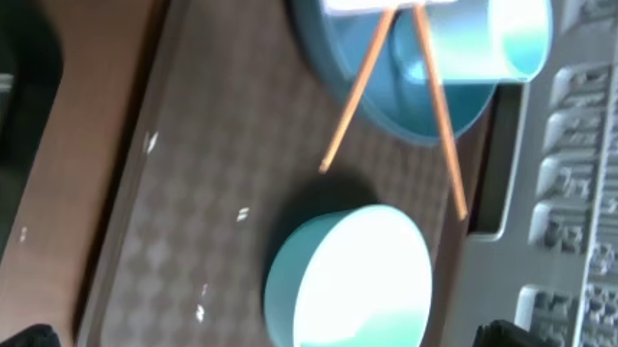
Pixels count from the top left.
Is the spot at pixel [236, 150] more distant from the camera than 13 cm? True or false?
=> True
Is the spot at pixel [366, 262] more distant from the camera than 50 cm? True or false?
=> False
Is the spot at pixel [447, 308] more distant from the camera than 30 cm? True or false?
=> True
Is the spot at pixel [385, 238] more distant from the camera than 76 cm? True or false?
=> False
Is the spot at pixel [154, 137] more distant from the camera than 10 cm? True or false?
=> True
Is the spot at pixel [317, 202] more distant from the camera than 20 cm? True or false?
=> True
